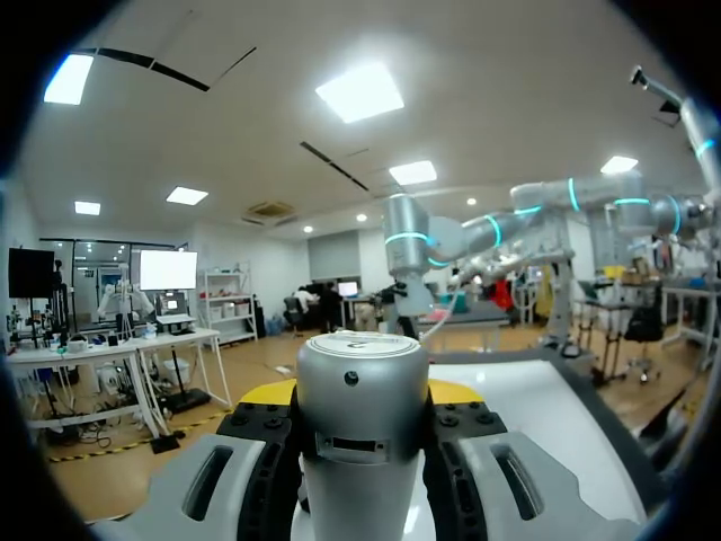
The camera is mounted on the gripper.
### What's the depth of the point at (207, 338) in this frame, in metres? Tell me briefly.
Seen from the camera, the point at (207, 338) lies at a depth of 1.58 m.

### The point at (207, 338) from the point at (457, 347), distance, in metres? Tell me briefly.
The estimated distance from the point at (457, 347) to the point at (207, 338) is 2.89 m.

### Is the point at (457, 347) further away from the camera than the point at (338, 220)?
no

### Give me the range from the camera to the point at (327, 152). [metres] Tell me briefly.
Relative to the camera, the point at (327, 152) sits at a depth of 2.55 m.

### Camera distance of the point at (528, 333), in metres? Tell me briefly.
The distance between the lens and the point at (528, 333) is 3.21 m.

